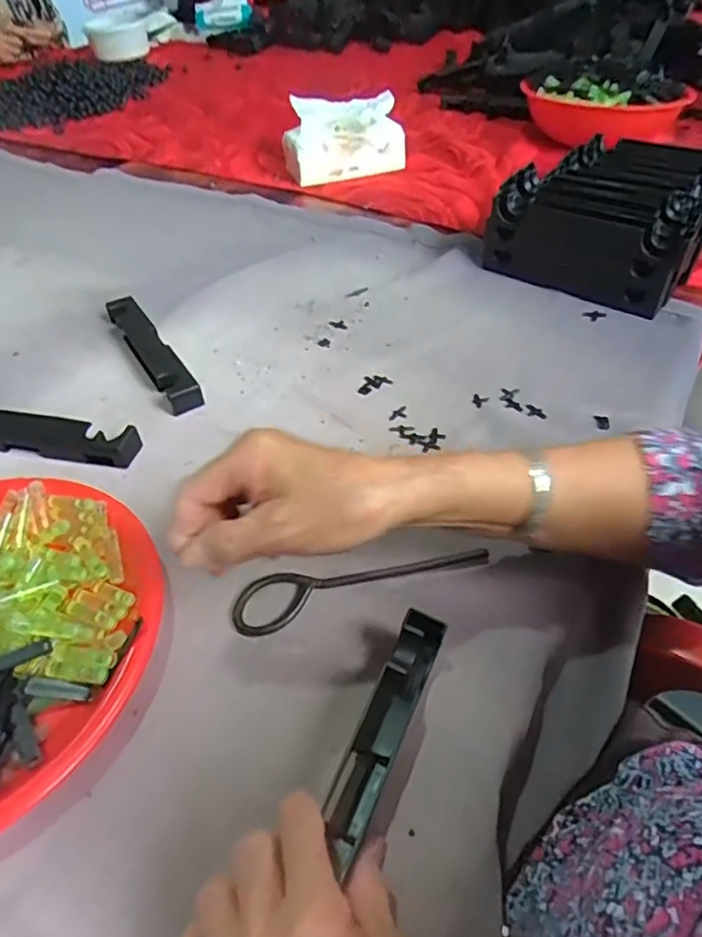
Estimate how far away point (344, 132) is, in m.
0.849
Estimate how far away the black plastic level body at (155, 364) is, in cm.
59.8
